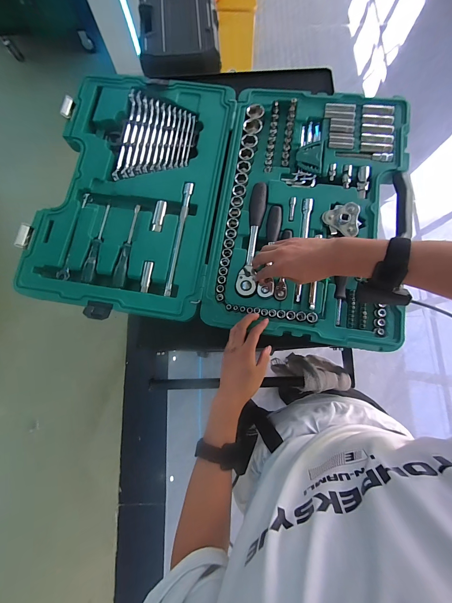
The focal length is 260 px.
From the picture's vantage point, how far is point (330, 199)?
1.719 feet

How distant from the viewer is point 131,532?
121.7 centimetres

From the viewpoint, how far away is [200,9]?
86.8 centimetres

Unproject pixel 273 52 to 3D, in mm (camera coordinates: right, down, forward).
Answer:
(295, -1554, 1599)

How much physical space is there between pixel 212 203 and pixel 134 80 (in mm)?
377

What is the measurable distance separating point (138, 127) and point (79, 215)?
24.9 centimetres

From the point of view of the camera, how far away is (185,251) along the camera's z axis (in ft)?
1.73

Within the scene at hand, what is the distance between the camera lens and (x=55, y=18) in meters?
1.66

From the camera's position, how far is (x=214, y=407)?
1.378 ft

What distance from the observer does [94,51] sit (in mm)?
1816

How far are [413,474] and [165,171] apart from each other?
2.073ft

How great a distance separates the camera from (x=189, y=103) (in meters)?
0.59

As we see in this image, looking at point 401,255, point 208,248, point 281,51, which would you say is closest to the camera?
point 401,255

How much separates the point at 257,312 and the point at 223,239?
166 millimetres

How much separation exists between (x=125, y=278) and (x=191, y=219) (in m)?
0.18

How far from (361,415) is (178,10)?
1.32m

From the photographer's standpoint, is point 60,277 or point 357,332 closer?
point 357,332

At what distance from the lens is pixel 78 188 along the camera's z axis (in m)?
0.56

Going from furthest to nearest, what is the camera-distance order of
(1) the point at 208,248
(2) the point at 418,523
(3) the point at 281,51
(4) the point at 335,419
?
(3) the point at 281,51
(1) the point at 208,248
(4) the point at 335,419
(2) the point at 418,523

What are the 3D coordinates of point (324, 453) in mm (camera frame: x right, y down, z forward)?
(125, 193, 323)

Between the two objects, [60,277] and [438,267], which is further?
[60,277]

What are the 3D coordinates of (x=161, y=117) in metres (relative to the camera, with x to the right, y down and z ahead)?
(-0.149, -0.425, 0.594)

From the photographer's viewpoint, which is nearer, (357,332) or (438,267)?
(438,267)
